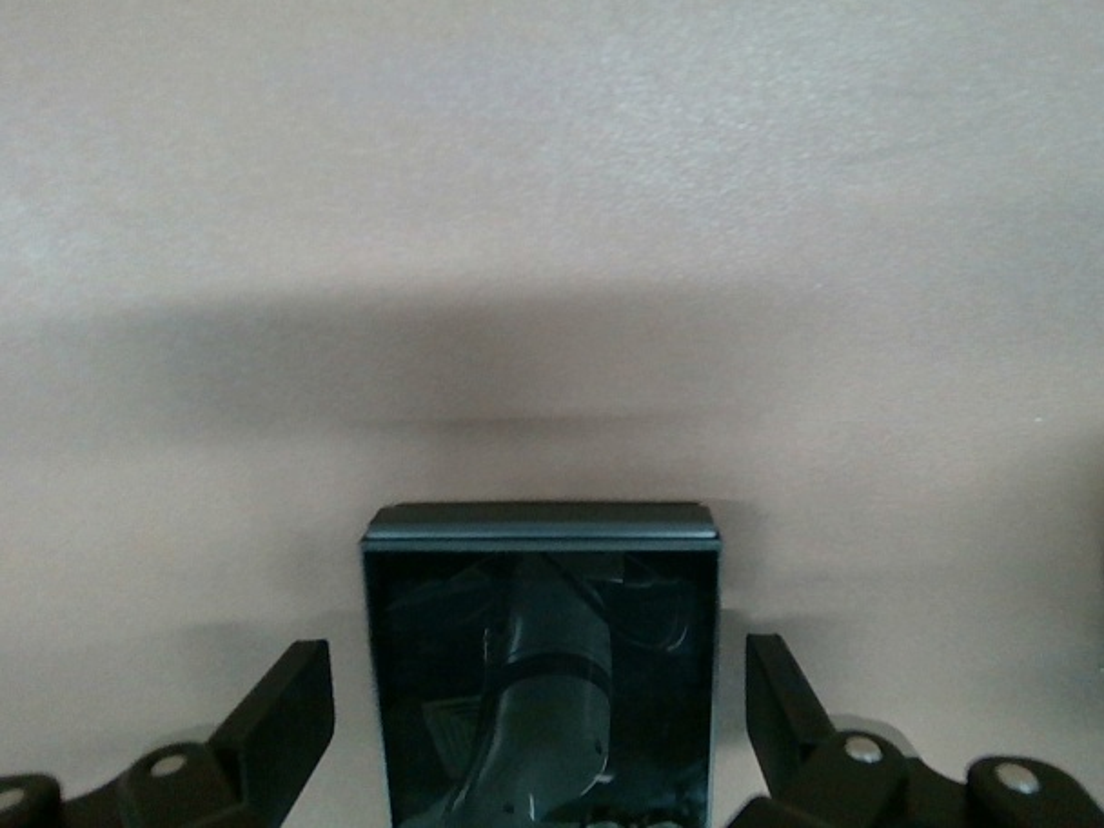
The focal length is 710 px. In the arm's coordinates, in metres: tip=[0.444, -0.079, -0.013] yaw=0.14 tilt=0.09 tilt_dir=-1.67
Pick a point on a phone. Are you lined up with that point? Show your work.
Phone: pixel (542, 645)
Spot straight below the gripper: (539, 650)
Gap right in the image ≈ 0.002 m
Gap up in the image ≈ 0.013 m
Image right, in the arm's axes = (cos(yaw), sin(yaw)) = (cos(0.14), sin(0.14)) = (0.990, 0.140)
Image up, in the arm's axes = (-sin(yaw), cos(yaw)) = (-0.140, 0.990)
Move = gap right × image right + gap up × image up = 0.002 × (0.990, 0.140) + 0.013 × (-0.140, 0.990) = (0.000, 0.013) m
Target = tip + move = (0.444, -0.079) + (0.000, 0.013) = (0.444, -0.066) m
Length of the move = √(0.000² + 0.013²) = 0.013 m
Lined up (within 0.02 m)? 0.013 < 0.02, so yes
